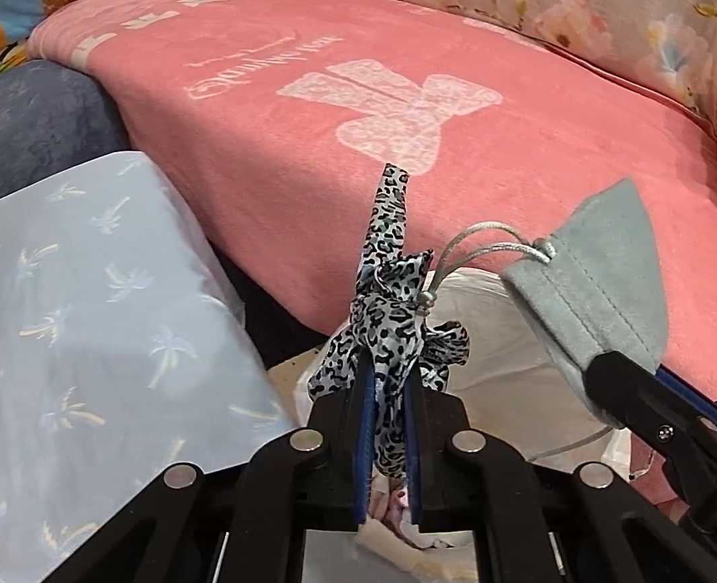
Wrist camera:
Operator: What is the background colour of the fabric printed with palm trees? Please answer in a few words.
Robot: Light blue
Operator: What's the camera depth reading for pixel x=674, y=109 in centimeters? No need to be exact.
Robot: 61 centimeters.
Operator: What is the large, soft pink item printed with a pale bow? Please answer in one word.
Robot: Blanket
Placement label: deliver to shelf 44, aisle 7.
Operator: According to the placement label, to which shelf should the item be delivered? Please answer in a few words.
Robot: Shelf 44
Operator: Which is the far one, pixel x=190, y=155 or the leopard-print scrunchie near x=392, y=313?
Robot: Pixel x=190, y=155.
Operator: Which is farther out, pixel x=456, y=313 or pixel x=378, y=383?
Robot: Pixel x=456, y=313.
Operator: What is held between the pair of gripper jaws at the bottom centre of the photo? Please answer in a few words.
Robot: A leopard-print fabric item
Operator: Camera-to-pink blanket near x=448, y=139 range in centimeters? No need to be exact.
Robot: 42 centimeters.
